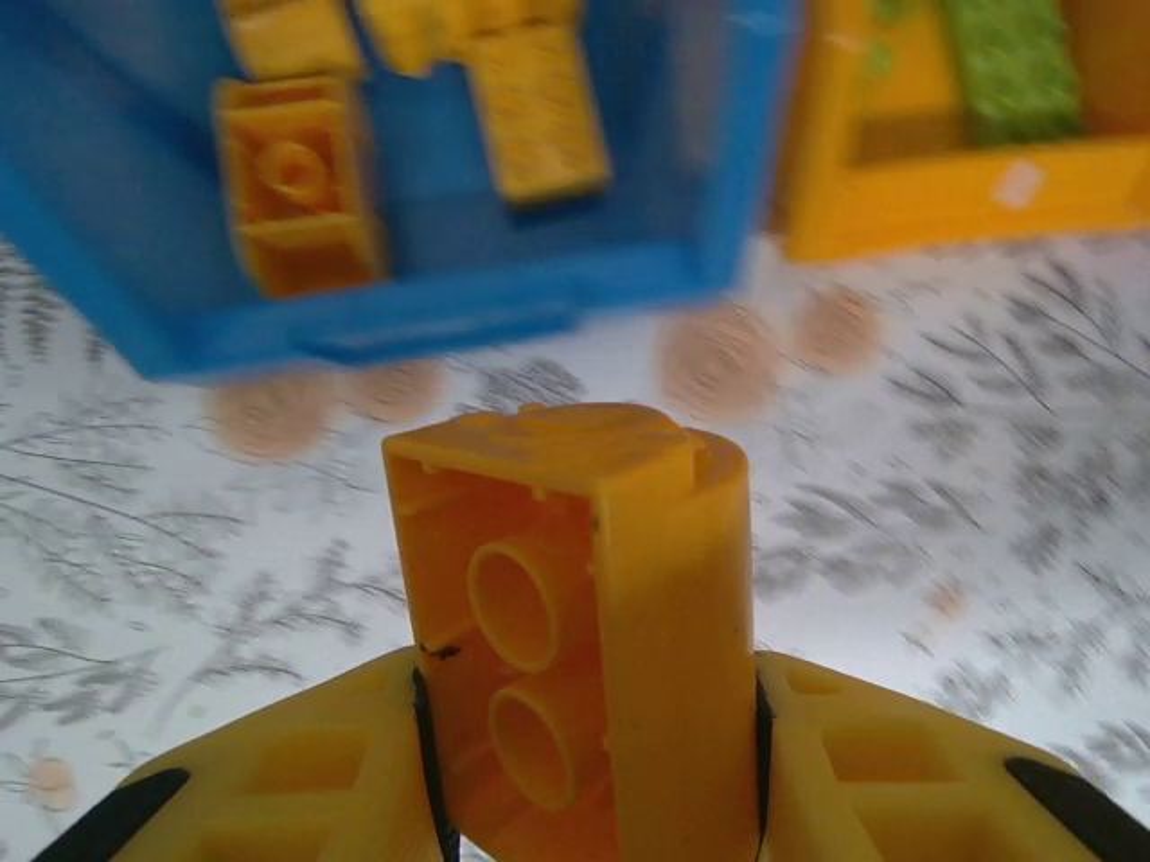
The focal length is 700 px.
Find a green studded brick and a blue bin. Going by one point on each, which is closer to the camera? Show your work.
Green studded brick: at (1016, 63), depth ≈ 22.3 cm
Blue bin: at (114, 207), depth ≈ 14.9 cm
Depths: 14.9 < 22.3
Closer: blue bin
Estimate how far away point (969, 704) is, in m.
0.233
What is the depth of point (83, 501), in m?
0.225
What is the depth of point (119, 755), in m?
0.224
